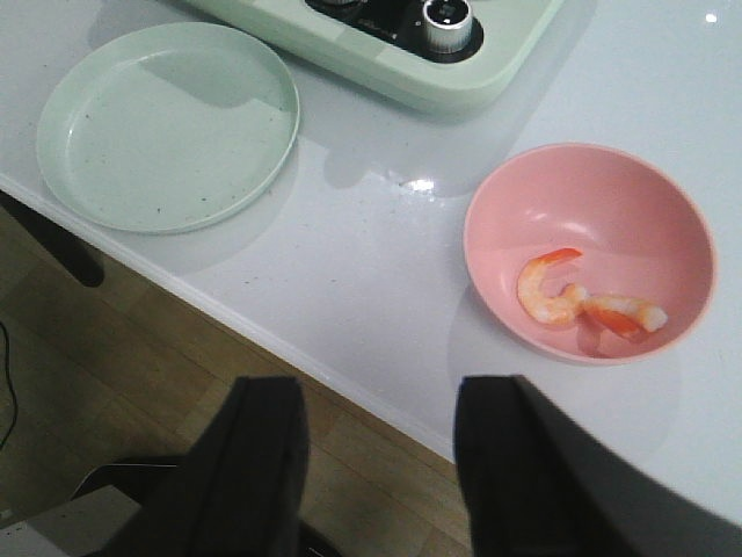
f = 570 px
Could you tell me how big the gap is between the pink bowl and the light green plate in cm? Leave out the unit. 13.6
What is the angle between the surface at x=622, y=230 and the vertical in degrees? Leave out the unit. 37
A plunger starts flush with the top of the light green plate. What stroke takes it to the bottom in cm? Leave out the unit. 1.6
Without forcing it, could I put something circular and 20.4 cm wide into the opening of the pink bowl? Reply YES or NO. NO
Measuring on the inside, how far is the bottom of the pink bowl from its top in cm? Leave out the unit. 5.1
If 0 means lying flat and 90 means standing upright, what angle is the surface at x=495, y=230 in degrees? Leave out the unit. 60
